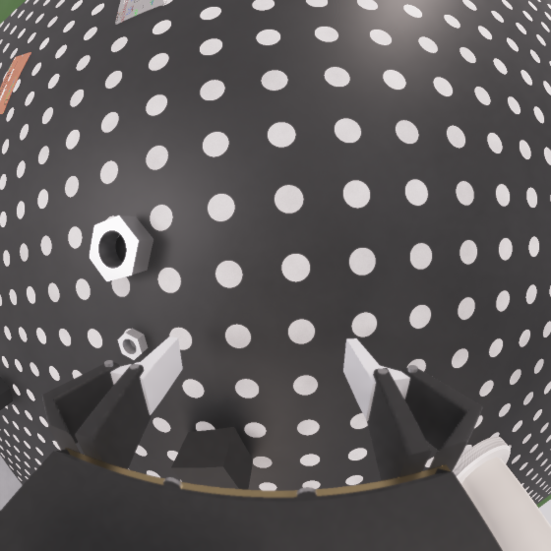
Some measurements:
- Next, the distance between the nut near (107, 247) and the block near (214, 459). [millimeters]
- 167 millimeters.
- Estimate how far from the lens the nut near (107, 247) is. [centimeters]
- 15.7 centimeters.
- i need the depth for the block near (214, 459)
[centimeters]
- 15.2 centimeters.
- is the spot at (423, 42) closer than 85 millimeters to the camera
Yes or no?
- No.
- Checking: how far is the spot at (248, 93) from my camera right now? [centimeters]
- 14.4 centimeters.
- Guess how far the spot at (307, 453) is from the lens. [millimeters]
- 189 millimeters.
